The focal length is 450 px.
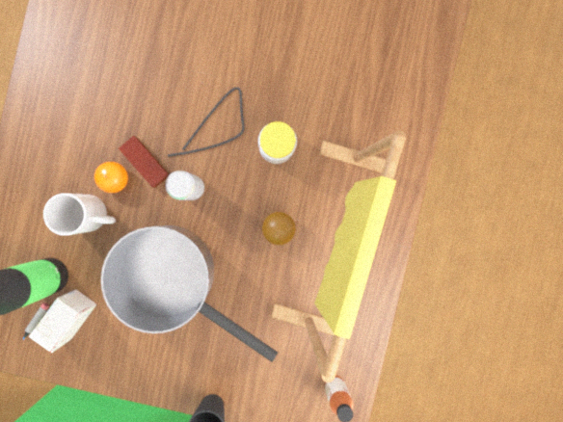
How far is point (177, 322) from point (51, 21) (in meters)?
0.679

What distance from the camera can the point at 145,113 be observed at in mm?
945

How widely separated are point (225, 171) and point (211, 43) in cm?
27.1

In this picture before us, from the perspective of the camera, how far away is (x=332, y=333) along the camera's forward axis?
954mm

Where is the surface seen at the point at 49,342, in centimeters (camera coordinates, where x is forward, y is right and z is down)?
(86.0, -44.6, 25.3)

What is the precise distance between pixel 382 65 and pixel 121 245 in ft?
2.145

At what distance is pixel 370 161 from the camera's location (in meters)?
0.950

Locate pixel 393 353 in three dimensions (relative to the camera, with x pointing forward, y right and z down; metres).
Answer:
(1.689, 0.422, 0.534)

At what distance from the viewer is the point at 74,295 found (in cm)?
91.9

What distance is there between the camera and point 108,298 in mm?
844

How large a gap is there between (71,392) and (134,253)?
0.989 meters

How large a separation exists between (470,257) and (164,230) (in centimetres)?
122.3

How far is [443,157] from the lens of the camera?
1.681m

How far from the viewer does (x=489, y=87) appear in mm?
1681

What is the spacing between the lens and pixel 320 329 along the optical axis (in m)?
0.953

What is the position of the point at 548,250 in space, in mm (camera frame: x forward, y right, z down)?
(1700, 1007, 147)

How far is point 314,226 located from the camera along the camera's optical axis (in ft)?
3.152

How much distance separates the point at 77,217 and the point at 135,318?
25.1 cm
